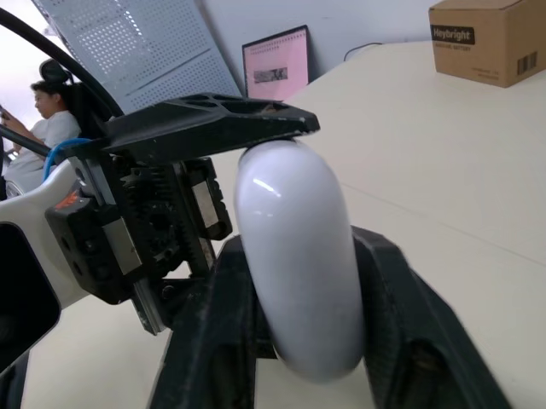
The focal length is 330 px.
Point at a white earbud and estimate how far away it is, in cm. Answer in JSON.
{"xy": [291, 212], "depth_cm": 6.0}
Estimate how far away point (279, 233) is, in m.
0.060
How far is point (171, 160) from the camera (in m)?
0.097
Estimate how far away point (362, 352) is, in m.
0.071
